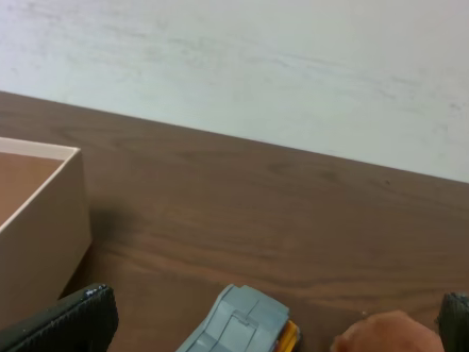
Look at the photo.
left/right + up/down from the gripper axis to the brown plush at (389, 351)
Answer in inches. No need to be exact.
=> 3 inches right, 4 inches down
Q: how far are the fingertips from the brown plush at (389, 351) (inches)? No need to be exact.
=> 6 inches
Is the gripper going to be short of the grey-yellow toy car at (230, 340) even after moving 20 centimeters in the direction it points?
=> no
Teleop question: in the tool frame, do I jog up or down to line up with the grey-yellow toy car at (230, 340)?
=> down
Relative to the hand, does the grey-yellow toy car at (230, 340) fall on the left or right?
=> left
